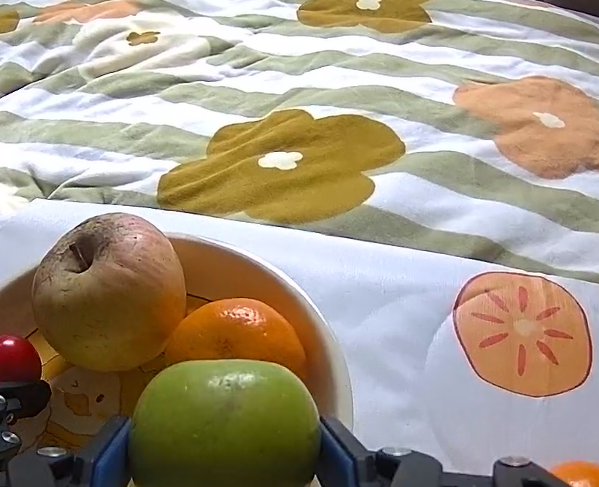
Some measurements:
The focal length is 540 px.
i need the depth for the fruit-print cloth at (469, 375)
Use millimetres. The fruit-print cloth at (469, 375) sits about 253 mm away.
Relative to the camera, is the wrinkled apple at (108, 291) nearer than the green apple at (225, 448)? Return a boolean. false
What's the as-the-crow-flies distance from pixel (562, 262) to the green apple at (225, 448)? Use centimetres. Somewhere around 54.4 cm.
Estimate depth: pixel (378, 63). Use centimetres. 84.6 cm.
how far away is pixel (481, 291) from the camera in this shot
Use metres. It's roughly 0.291 m from the lens.
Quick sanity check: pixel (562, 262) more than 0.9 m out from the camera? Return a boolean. false
